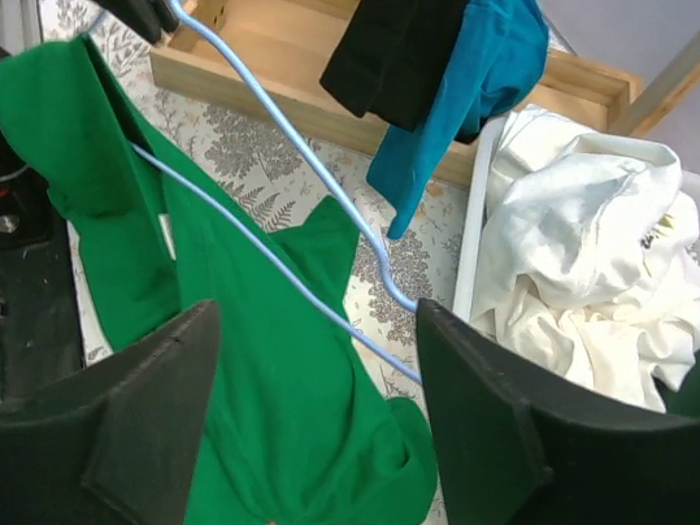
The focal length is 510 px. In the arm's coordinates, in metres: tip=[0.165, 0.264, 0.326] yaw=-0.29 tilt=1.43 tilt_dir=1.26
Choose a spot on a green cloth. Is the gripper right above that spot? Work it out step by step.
Green cloth: pixel (305, 447)
Spot straight below the gripper: (271, 458)
Offset right in the image ≈ 0.024 m
Offset up in the image ≈ 0.009 m
Image right, in the arm's axes = (cos(yaw), sin(yaw)) = (cos(-0.29), sin(-0.29)) = (0.958, -0.286)
Image up, in the arm's axes = (-sin(yaw), cos(yaw)) = (0.286, 0.958)
Move = offset right × image right + offset up × image up = 0.024 × (0.958, -0.286) + 0.009 × (0.286, 0.958) = (0.026, 0.002) m
New position = tip + move = (0.165, 0.264) + (0.026, 0.002) = (0.191, 0.266) m
Length of the move = √(0.026² + 0.002²) = 0.026 m
Lined up (within 0.02 m)? 0.026 ≥ 0.02, so no
